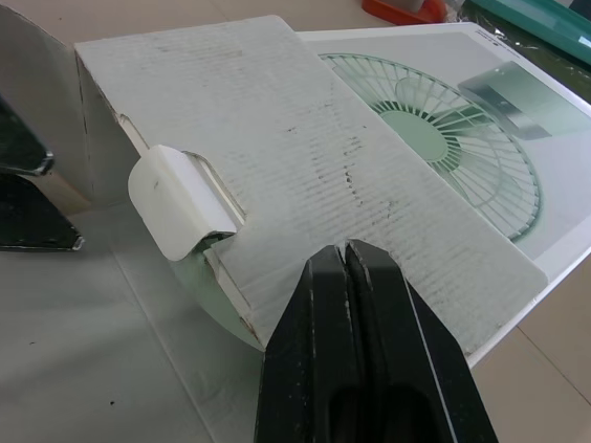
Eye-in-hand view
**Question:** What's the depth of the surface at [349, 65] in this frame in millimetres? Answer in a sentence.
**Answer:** Relative to the camera, the surface at [349, 65] sits at a depth of 175 millimetres.

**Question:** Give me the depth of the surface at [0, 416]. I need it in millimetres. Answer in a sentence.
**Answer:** The depth at the surface at [0, 416] is 128 millimetres.

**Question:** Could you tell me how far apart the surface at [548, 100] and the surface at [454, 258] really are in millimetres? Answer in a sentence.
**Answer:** The vector from the surface at [548, 100] to the surface at [454, 258] has a length of 141 millimetres.

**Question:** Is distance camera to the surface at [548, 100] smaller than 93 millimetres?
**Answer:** no

